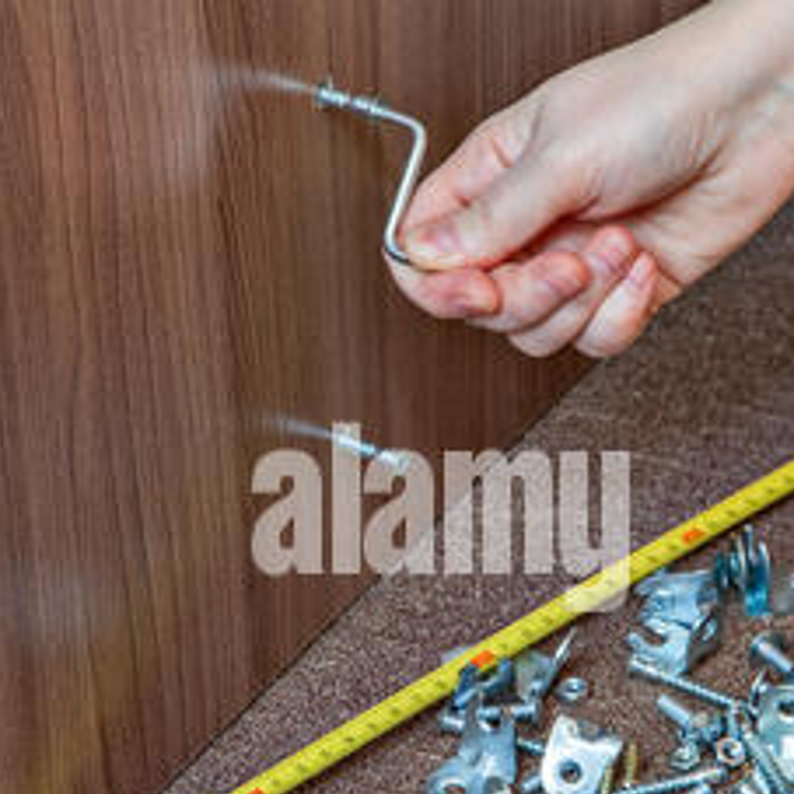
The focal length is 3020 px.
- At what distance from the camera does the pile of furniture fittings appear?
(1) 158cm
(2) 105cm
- (2) 105cm
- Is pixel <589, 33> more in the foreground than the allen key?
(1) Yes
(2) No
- (2) No
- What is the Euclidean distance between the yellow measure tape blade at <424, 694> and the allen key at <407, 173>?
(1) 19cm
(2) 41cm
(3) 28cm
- (1) 19cm
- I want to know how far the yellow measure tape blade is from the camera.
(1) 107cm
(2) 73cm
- (1) 107cm
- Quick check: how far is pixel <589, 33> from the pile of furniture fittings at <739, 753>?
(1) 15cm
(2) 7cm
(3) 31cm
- (3) 31cm
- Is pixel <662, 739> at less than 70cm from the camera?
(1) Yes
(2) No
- (2) No
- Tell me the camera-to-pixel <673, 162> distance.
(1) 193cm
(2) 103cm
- (2) 103cm
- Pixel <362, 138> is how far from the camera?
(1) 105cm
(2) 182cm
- (1) 105cm
